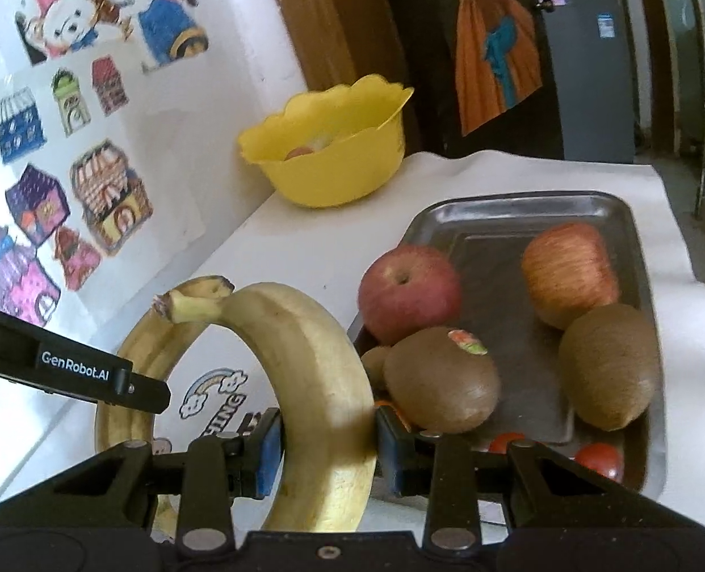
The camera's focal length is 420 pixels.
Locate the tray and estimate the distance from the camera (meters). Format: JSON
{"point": [519, 359], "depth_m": 0.244}
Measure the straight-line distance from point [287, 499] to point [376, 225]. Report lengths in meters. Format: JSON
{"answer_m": 0.351}
